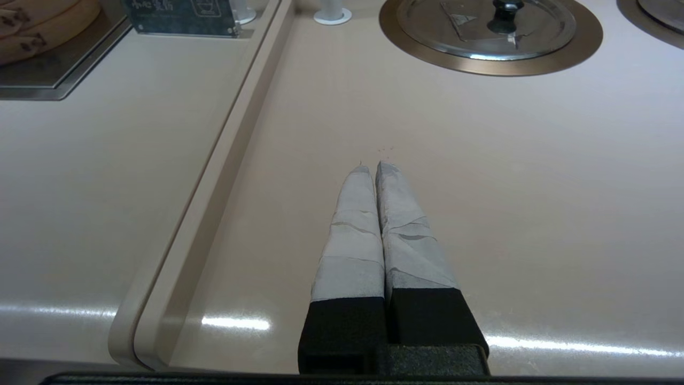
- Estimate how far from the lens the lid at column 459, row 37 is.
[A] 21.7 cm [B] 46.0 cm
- [B] 46.0 cm
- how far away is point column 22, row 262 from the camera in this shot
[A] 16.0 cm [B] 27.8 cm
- [B] 27.8 cm
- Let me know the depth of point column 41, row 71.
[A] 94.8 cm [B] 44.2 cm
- [B] 44.2 cm
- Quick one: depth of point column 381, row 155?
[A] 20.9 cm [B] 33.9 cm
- [B] 33.9 cm
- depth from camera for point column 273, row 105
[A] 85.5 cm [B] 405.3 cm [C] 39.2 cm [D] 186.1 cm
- [C] 39.2 cm
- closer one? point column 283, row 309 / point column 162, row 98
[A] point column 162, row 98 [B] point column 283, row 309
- [B] point column 283, row 309
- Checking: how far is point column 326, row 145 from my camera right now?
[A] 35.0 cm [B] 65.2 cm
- [A] 35.0 cm
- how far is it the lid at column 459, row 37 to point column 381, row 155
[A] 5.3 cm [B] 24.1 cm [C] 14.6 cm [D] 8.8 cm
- [B] 24.1 cm
